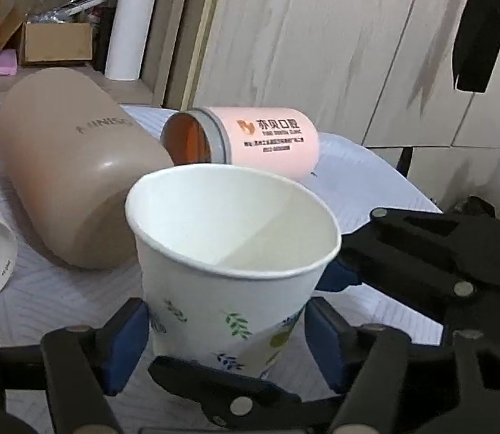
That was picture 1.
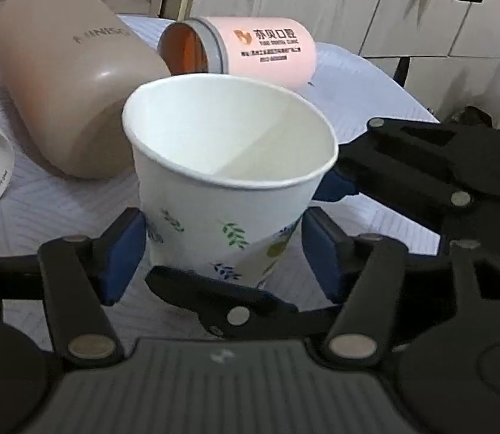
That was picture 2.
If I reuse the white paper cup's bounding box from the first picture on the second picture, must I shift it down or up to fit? Up
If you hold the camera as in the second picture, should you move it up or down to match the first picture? Up
